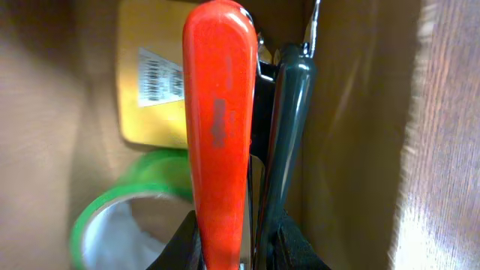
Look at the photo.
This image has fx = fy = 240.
Along the gripper's forward direction, how far do the fingertips have left to the yellow box @ x=150, y=128?
5.6 cm.
how far left-right is the yellow box @ x=150, y=128 relative to the hand
Left: 5.1 cm.
how much do i slide the jaws over and up or down so they're lined up on the orange handle @ x=217, y=112
Left: 0.4 cm; up: 5.2 cm.
So how far away from us is the orange handle @ x=217, y=112 in this picture?
5.5 cm.
